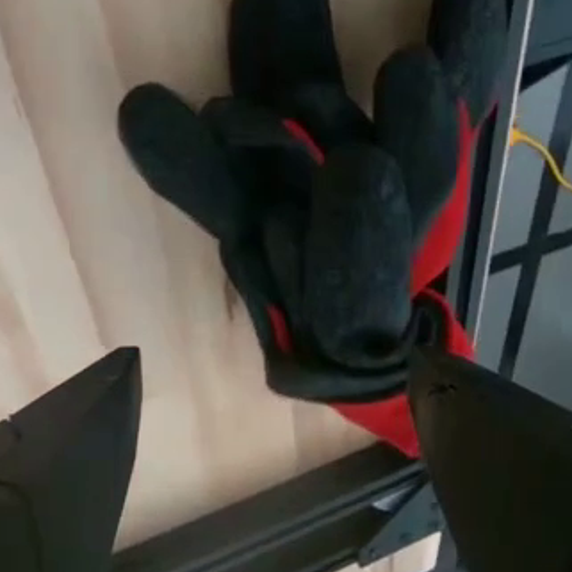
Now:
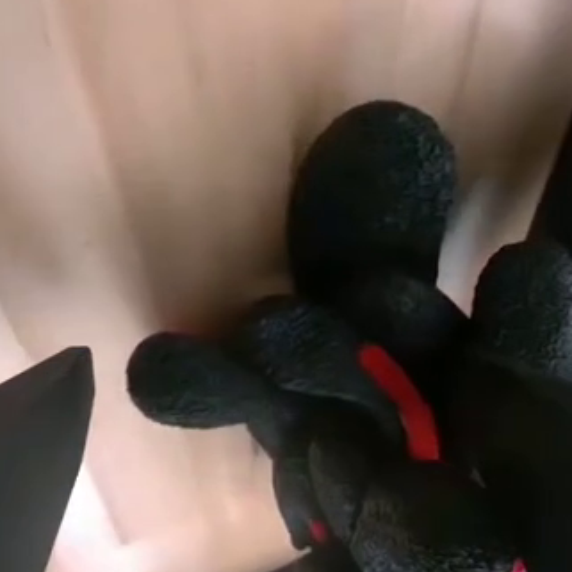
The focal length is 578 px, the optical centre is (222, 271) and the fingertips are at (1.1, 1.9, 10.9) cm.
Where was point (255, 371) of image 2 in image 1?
[215, 142]
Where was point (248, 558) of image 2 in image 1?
[243, 459]
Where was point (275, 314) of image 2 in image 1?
[222, 101]
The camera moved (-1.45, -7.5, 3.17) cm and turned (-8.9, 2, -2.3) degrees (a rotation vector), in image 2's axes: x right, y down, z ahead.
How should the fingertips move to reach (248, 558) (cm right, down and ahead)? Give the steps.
Same point in image 1: (243, 459)
Lens distortion: small
Corrected for the turn = (243, 459) rotated by (8.9, -2, 2.3) degrees = (217, 364)
Parallax in y = 364 - 558 = -194 px
Pixels from centre = 364 - 271 = 93 px
Depth = (focal length · move down - pixels from centre · move ahead) / parallax = (578 · (-7.5) - 93 · 3.17) / (-194) = (-4335 - 294.81) / (-194) = -4629.81 / (-194) = 23.9 cm
Right of the camera = (x - centre x) · depth / focal length = (248 - 222) · 23.9 / 578 = 1.1 cm
Down from the camera = (y - centre y) · depth / focal length = (558 - 271) · 23.9 / 578 = 11.9 cm
Offset = (right, down, depth) - fingertips = (1.1, 11.9, 23.9) - (1.1, 1.9, 10.9) = (0.0, 10.0, 13.0) cm
Between the fingers? no
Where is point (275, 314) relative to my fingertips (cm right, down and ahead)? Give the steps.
Same point in image 1: (222, 101)
Lens distortion: small
Corrected for the turn = (222, 101) rotated by (8.9, -2, 2.3) degrees = (210, -2)
Parallax in y = -2 - 314 = -316 px
Pixels from centre = -2 - 271 = -273 px
Depth = (focal length · move down - pixels from centre · move ahead) / parallax = (578 · (-7.5) - (-273) · 3.17) / (-316) = (-4335 - (-865.41)) / (-316) = -3469.59 / (-316) = 11.0 cm
Right of the camera = (x - centre x) · depth / focal length = (275 - 222) · 11.0 / 578 = 1.0 cm
Down from the camera = (y - centre y) · depth / focal length = (314 - 271) · 11.0 / 578 = 0.8 cm
Offset = (right, down, depth) - fingertips = (1.0, 0.8, 11.0) - (1.1, 1.9, 10.9) = (-0.1, -1.1, 0.1) cm
Between the fingers? yes
